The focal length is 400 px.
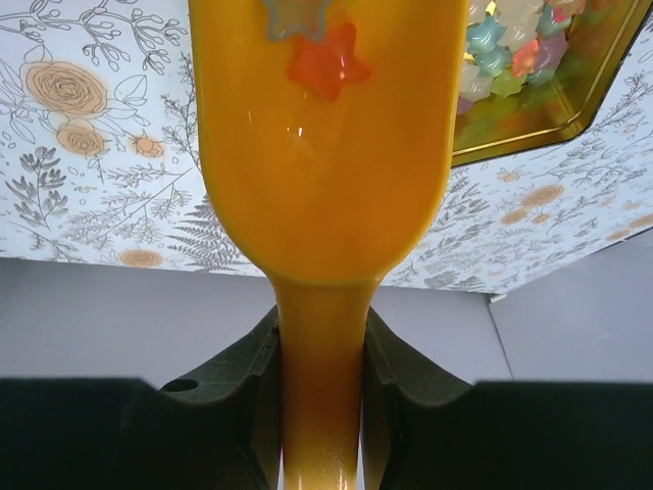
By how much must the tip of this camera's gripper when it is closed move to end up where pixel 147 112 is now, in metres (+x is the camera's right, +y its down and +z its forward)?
(-0.107, -0.102, 0.092)

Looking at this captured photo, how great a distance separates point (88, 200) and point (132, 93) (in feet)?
0.405

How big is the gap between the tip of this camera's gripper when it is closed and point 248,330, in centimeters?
37.6

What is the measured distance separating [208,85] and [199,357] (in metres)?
0.429

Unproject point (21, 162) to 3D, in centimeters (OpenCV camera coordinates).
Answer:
(-20.3, -5.8, 26.4)

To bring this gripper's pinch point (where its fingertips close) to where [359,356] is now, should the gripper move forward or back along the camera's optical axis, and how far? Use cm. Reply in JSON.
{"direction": "back", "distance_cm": 4.7}

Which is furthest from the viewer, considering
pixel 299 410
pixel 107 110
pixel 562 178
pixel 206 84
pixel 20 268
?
pixel 20 268

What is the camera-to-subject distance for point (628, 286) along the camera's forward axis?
0.573 m

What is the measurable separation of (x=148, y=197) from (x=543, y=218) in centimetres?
40.6

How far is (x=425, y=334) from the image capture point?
644mm

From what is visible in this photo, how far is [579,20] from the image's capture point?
0.683 feet

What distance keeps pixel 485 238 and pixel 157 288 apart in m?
0.392

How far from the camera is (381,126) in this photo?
0.292 ft

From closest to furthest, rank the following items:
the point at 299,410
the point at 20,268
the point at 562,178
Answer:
the point at 299,410 → the point at 562,178 → the point at 20,268

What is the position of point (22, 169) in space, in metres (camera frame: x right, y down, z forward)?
(-0.207, -0.054, 0.270)

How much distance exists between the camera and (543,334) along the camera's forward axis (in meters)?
0.663

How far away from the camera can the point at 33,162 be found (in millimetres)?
265

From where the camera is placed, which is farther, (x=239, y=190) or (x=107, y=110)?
(x=107, y=110)

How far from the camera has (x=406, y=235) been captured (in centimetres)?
9.3

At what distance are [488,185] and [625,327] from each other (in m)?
0.385

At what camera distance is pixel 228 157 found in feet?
0.289

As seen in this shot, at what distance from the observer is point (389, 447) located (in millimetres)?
60

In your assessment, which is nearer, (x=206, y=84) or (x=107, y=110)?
(x=206, y=84)

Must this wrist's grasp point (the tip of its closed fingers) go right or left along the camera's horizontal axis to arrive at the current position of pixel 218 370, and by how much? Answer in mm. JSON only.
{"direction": "left", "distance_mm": 19}

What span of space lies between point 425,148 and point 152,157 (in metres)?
0.239

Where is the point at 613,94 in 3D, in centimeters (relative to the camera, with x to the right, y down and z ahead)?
(20.2, -10.9, 27.9)

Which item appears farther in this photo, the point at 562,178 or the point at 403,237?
the point at 562,178
